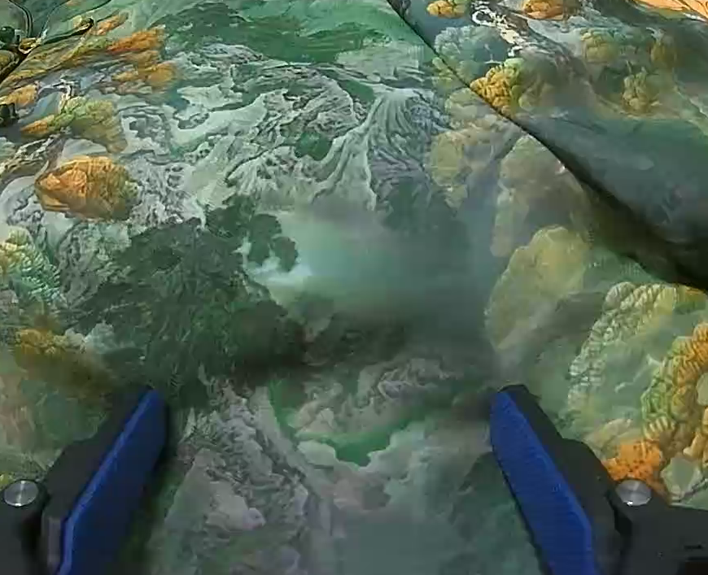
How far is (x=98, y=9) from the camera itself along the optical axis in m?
0.20

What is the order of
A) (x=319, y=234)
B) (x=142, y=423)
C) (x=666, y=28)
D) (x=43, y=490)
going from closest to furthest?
(x=43, y=490)
(x=142, y=423)
(x=319, y=234)
(x=666, y=28)

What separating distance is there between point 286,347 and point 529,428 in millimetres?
53

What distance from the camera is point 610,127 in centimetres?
12.5

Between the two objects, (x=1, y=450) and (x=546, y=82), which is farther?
(x=546, y=82)

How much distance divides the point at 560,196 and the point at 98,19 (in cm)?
21.5

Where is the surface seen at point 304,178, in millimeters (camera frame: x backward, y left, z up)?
(-120, 12, 27)

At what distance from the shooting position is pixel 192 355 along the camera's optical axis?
10.3 centimetres

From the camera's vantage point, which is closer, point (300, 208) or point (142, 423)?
point (142, 423)

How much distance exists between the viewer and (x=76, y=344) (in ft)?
0.33

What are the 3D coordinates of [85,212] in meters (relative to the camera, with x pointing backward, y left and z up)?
(-0.116, 0.070, 0.019)

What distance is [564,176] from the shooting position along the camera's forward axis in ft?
0.40

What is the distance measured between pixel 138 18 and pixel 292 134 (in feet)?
0.41

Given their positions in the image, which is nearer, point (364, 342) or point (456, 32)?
point (364, 342)

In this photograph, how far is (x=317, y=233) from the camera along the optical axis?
0.11 metres

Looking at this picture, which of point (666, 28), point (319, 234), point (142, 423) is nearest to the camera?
point (142, 423)

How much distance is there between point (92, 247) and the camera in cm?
11.0

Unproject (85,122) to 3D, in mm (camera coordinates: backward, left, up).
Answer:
(-138, 87, 52)

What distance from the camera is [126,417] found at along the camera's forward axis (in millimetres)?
87

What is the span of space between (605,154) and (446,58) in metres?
0.06

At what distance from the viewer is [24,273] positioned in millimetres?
104

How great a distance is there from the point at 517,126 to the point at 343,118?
0.05m

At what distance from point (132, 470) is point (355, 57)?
133 mm
